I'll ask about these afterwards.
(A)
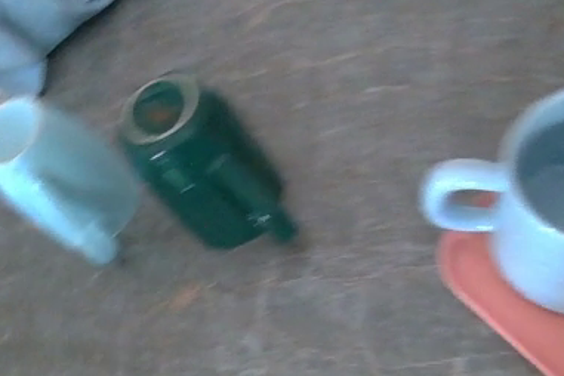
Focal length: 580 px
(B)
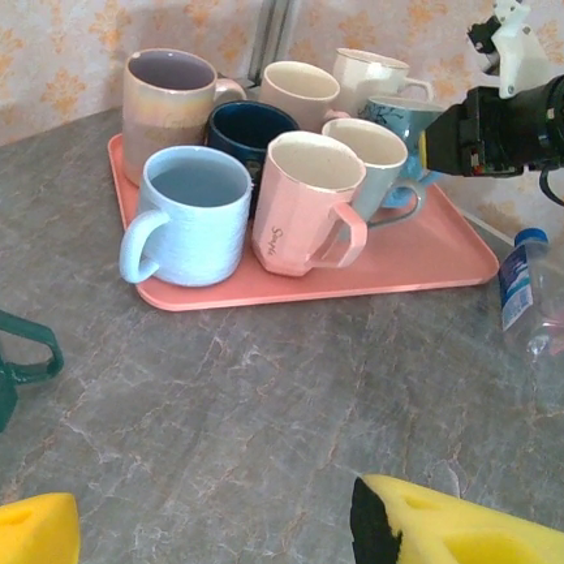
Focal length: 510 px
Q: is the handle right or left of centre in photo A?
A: right
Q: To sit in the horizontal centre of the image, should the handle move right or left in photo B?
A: right
